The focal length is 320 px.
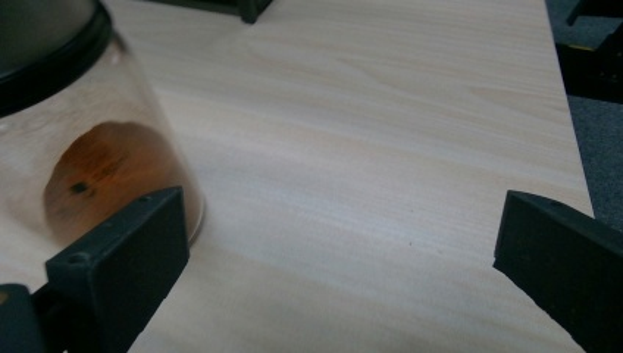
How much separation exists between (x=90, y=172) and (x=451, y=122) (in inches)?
9.28

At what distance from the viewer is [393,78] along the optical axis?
28.1 cm

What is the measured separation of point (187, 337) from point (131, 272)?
0.377 feet

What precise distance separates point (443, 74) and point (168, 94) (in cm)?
24.0

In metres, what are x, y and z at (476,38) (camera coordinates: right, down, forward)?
(0.167, -0.138, 0.320)

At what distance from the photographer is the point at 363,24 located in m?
0.335

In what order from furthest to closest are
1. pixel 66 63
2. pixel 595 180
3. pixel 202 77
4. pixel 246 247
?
pixel 595 180
pixel 202 77
pixel 246 247
pixel 66 63

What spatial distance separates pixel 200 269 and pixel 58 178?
0.088 metres

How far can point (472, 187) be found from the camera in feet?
0.698

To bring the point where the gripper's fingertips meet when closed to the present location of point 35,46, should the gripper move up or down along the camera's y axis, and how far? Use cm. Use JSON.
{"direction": "up", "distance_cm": 4.6}

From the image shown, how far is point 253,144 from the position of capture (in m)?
0.234

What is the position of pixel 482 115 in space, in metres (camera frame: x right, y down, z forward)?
(0.137, -0.049, 0.254)

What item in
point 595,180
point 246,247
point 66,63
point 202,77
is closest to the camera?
point 66,63

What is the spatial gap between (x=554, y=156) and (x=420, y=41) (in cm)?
16.2

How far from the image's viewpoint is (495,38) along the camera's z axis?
12.58 inches

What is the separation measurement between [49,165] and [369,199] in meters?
0.162

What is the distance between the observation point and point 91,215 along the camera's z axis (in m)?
0.130

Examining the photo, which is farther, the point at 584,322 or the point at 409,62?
the point at 409,62

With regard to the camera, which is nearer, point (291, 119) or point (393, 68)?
point (291, 119)

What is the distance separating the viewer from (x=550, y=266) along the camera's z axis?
76 mm

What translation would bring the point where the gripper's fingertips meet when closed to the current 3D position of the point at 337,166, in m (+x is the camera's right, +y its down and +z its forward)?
(0.009, -0.013, 0.110)

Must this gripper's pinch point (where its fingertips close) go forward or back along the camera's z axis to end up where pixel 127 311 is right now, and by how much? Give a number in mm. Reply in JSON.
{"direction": "back", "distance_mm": 49}

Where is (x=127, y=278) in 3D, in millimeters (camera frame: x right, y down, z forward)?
(-37, 20, 63)

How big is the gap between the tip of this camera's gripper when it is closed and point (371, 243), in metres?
0.087

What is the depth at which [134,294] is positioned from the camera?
65mm

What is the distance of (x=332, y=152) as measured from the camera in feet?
0.757
